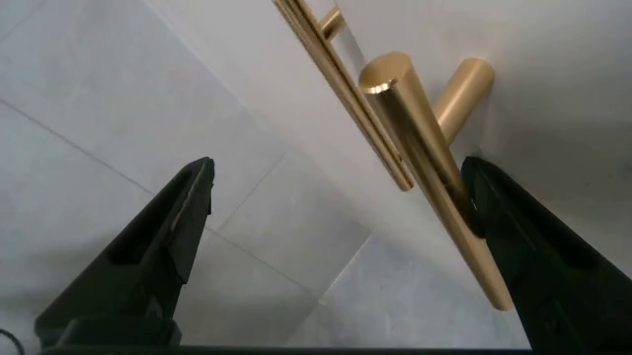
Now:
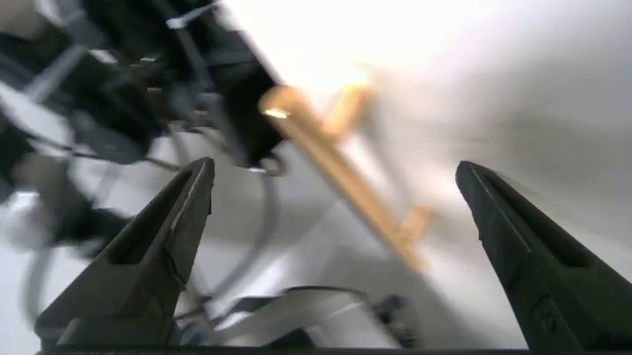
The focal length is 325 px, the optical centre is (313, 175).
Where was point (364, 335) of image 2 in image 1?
out of view
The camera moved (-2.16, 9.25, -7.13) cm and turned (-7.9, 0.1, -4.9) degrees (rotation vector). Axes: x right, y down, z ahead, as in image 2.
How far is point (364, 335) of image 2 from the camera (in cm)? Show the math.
Match in image 1: out of view, so can't triangulate
Estimated depth ~ 51.4 cm
